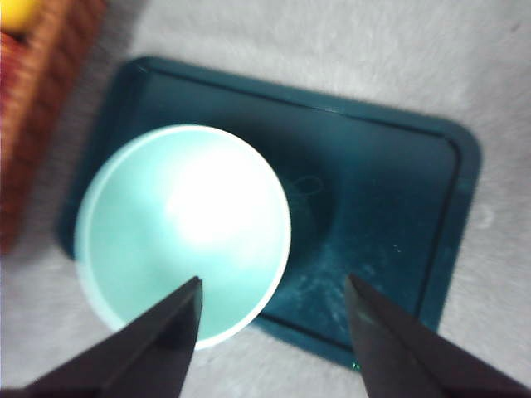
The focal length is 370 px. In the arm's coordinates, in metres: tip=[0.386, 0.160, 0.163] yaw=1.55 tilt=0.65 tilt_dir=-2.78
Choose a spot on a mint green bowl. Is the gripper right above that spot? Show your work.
Mint green bowl: pixel (187, 202)
Going straight down, the gripper lands at: (323, 286)
Error right in the picture: about -0.093 m
Error up in the picture: about 0.056 m
Picture right, in the arm's axes = (cos(yaw), sin(yaw)) = (cos(1.55), sin(1.55)) = (0.021, 1.000)
Picture up, in the arm's axes = (-sin(yaw), cos(yaw)) = (-1.000, 0.021)
Move = error right * picture right + error up * picture up = -0.093 * (0.021, 1.000) + 0.056 * (-1.000, 0.021) = (-0.058, -0.092) m
Goal = tip + move = (0.386, 0.160) + (-0.058, -0.092) = (0.328, 0.068) m
Length of the move = sqrt((-0.058)^2 + (-0.092)^2) = 0.109 m
Lined up (within 0.02 m)? 0.109 >= 0.02, so no
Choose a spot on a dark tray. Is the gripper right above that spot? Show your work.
Dark tray: pixel (378, 180)
Going straight down, the gripper lands at: (323, 286)
Error right in the picture: about 0.037 m
Error up in the picture: about 0.068 m
Picture right, in the arm's axes = (cos(yaw), sin(yaw)) = (cos(1.55), sin(1.55)) = (0.021, 1.000)
Picture up, in the arm's axes = (-sin(yaw), cos(yaw)) = (-1.000, 0.021)
Move = error right * picture right + error up * picture up = 0.037 * (0.021, 1.000) + 0.068 * (-1.000, 0.021) = (-0.067, 0.038) m
Goal = tip + move = (0.386, 0.160) + (-0.067, 0.038) = (0.319, 0.198) m
Length of the move = sqrt((-0.067)^2 + 0.038^2) = 0.077 m
Lined up (within 0.02 m)? 0.077 >= 0.02, so no
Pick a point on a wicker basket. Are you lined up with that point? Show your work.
Wicker basket: pixel (60, 39)
Going straight down, the gripper lands at: (323, 286)
Error right in the picture: about -0.170 m
Error up in the picture: about 0.163 m
Picture right, in the arm's axes = (cos(yaw), sin(yaw)) = (cos(1.55), sin(1.55)) = (0.021, 1.000)
Picture up, in the arm's axes = (-sin(yaw), cos(yaw)) = (-1.000, 0.021)
Move = error right * picture right + error up * picture up = -0.170 * (0.021, 1.000) + 0.163 * (-1.000, 0.021) = (-0.167, -0.167) m
Goal = tip + move = (0.386, 0.160) + (-0.167, -0.167) = (0.219, -0.007) m
Length of the move = sqrt((-0.167)^2 + (-0.167)^2) = 0.236 m
Lined up (within 0.02 m)? 0.236 >= 0.02, so no
